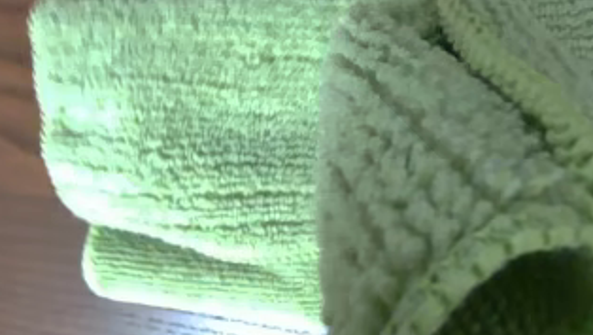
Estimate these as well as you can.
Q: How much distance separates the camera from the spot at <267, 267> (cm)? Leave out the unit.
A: 18.6
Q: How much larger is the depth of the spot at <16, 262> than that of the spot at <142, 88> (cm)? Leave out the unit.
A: 4.2
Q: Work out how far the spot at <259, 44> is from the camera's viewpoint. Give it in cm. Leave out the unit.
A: 17.1
